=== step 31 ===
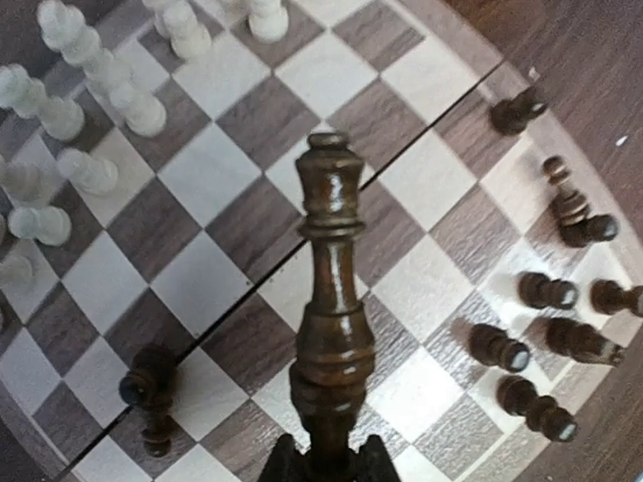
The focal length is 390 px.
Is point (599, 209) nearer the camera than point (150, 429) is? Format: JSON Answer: {"result": false}
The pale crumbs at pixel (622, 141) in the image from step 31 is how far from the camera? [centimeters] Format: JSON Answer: {"result_cm": 17.9}
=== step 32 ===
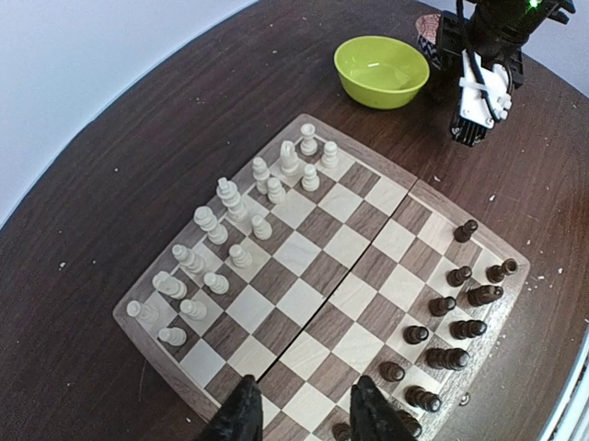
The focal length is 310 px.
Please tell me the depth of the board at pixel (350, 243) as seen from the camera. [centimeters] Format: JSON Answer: {"result_cm": 26.2}
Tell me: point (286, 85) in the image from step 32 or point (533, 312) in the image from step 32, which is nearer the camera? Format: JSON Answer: {"result": "point (533, 312) in the image from step 32"}
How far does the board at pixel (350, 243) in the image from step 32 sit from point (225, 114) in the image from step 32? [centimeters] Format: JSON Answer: {"result_cm": 23.1}
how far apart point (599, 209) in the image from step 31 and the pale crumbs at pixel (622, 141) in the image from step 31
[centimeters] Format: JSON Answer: {"result_cm": 7.3}
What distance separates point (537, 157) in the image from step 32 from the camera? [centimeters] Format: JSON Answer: {"result_cm": 31.8}
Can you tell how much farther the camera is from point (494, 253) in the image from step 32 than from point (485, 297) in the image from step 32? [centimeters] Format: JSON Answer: {"result_cm": 4.0}
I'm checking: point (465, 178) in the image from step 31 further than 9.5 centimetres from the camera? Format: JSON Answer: {"result": true}
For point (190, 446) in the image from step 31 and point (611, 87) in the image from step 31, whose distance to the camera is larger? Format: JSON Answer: {"result": "point (611, 87) in the image from step 31"}
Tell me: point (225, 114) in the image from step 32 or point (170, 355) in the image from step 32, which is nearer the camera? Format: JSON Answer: {"result": "point (170, 355) in the image from step 32"}
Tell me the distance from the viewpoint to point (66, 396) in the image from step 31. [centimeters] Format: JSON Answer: {"result_cm": 13.5}
